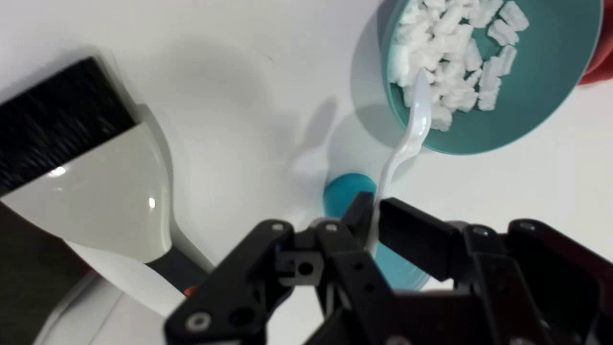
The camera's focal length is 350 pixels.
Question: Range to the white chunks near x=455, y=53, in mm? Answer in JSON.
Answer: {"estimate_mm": 312}

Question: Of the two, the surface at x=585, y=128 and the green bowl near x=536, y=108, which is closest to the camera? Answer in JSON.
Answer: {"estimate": "green bowl near x=536, y=108"}

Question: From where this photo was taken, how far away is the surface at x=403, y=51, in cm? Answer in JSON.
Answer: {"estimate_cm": 27.8}

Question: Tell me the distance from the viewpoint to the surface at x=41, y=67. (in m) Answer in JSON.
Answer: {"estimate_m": 0.284}

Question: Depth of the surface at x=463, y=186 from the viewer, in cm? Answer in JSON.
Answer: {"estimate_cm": 41.7}

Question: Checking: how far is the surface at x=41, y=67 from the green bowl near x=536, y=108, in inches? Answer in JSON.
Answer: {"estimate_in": 16.6}

